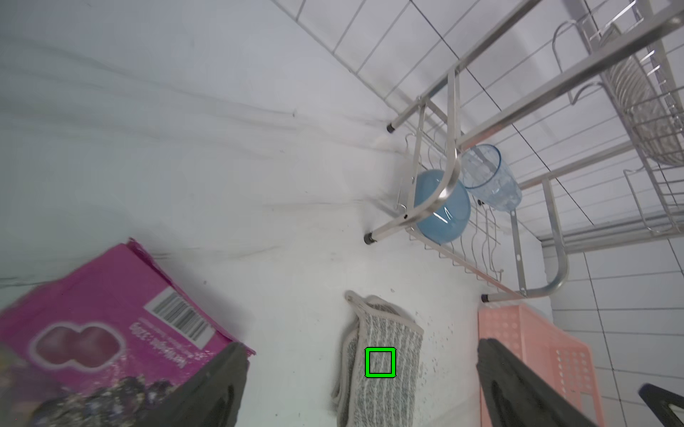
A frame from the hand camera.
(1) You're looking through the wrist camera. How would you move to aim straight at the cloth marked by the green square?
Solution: Right: 4 cm; down: 22 cm
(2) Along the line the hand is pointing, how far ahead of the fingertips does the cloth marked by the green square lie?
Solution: 14 cm
